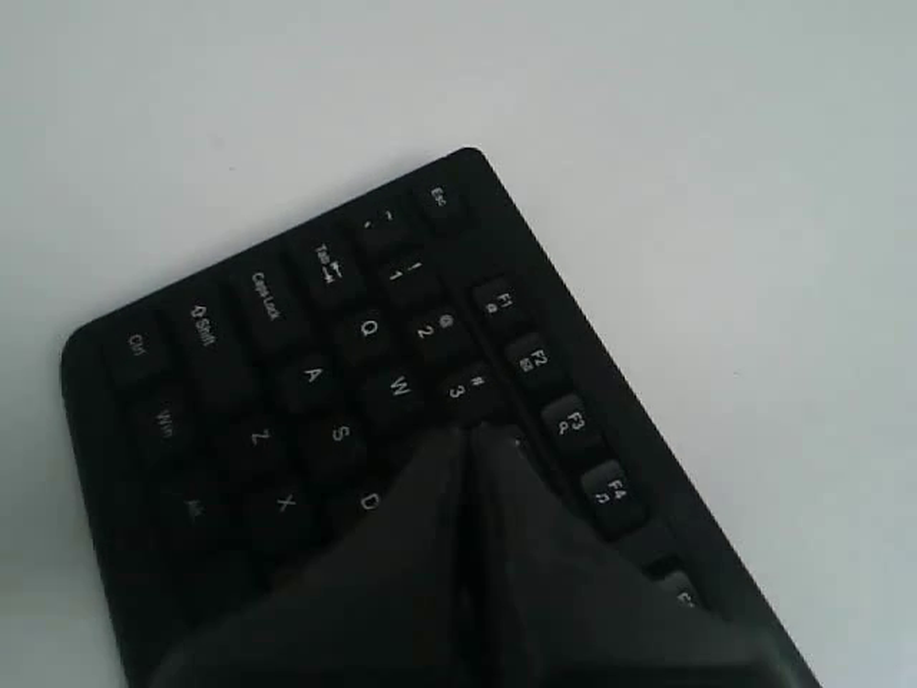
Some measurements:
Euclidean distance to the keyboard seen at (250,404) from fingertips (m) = 0.091
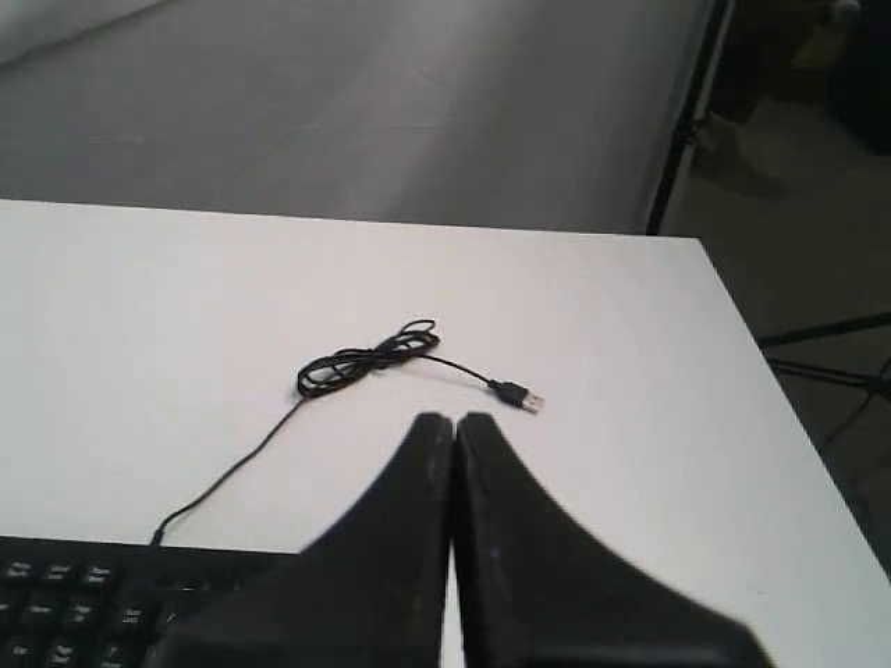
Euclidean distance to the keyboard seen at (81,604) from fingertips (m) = 0.282
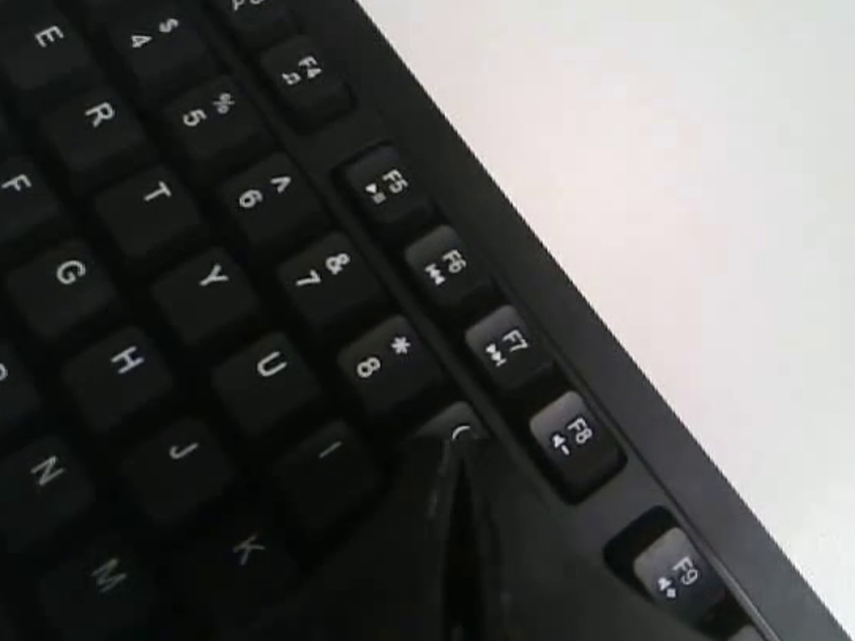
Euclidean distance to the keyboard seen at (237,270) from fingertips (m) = 0.060
